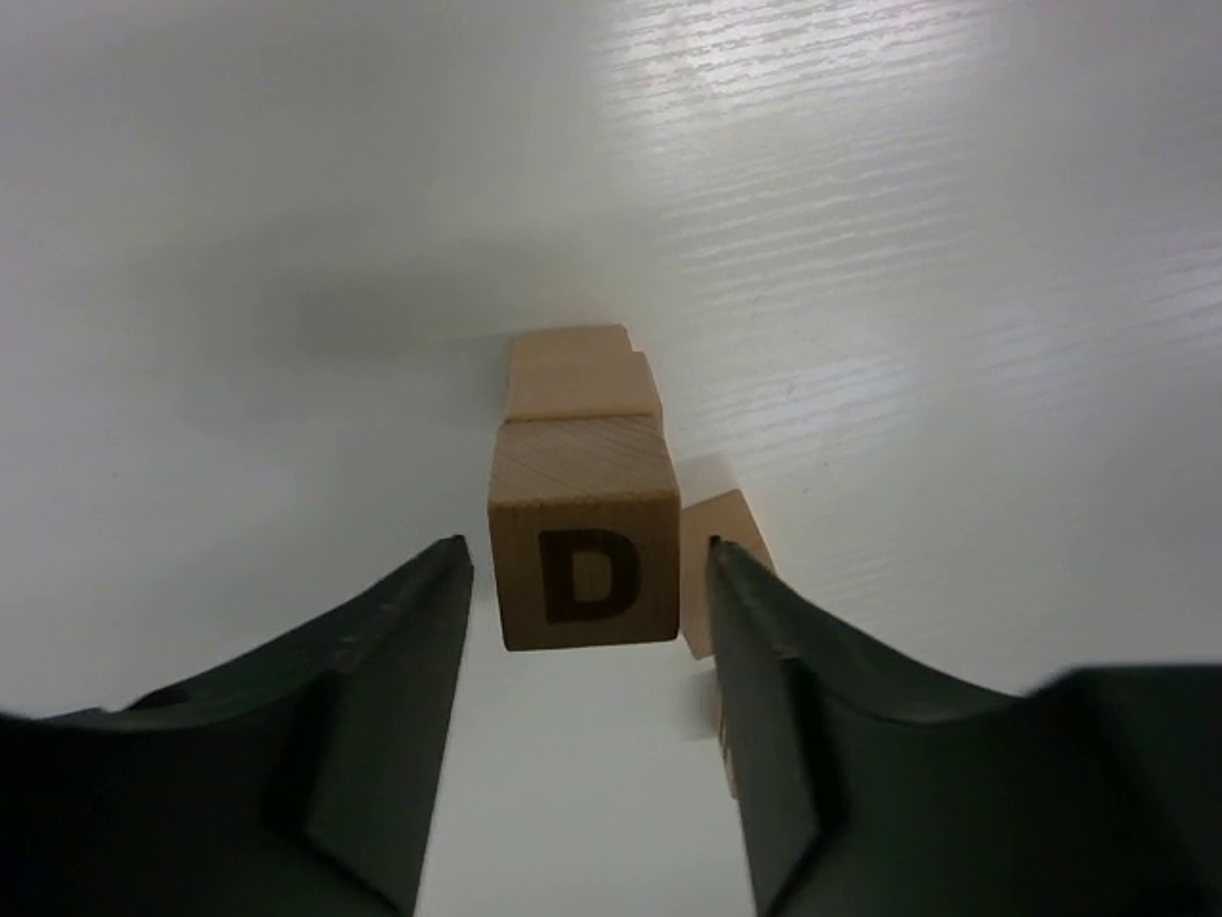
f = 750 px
**Looking at the wood block at column 583, row 495, how wide is it?**
approximately 1.1 in

**Can you estimate how far the plain light-tan wood cube at column 600, row 386 is from the wood block at column 583, row 495?**
approximately 1.6 in

**whats closer to the camera the plain light-tan wood cube at column 600, row 386 or the wood block at column 583, row 495**
the wood block

